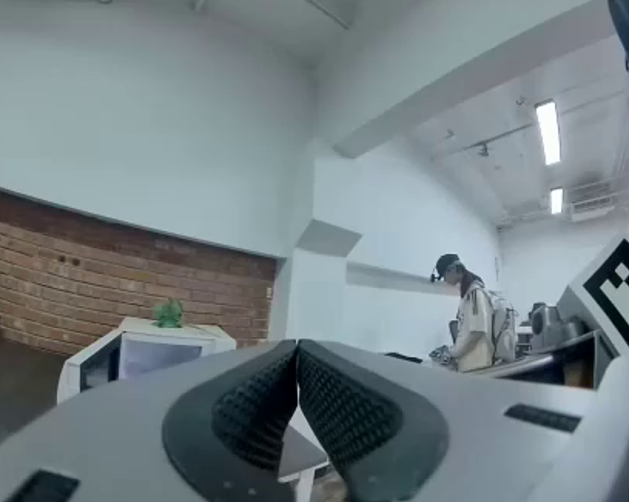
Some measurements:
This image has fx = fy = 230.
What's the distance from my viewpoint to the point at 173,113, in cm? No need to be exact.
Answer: 97 centimetres
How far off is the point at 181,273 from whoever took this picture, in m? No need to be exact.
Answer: 1.07 metres
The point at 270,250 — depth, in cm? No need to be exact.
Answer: 126 centimetres
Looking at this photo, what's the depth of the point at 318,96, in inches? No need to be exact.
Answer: 64 inches
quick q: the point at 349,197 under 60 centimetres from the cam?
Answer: no
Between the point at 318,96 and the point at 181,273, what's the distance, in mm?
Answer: 1631 millimetres
